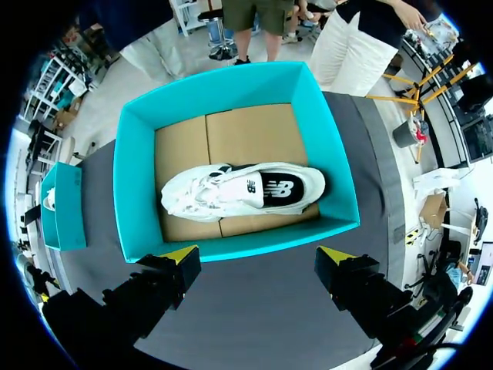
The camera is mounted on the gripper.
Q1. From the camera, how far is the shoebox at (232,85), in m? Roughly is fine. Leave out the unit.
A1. 0.26

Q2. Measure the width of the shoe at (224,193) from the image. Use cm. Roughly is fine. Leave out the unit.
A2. 7

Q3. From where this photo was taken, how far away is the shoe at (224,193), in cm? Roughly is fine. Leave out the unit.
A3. 24

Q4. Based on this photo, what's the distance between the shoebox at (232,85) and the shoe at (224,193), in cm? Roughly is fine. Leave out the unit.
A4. 21

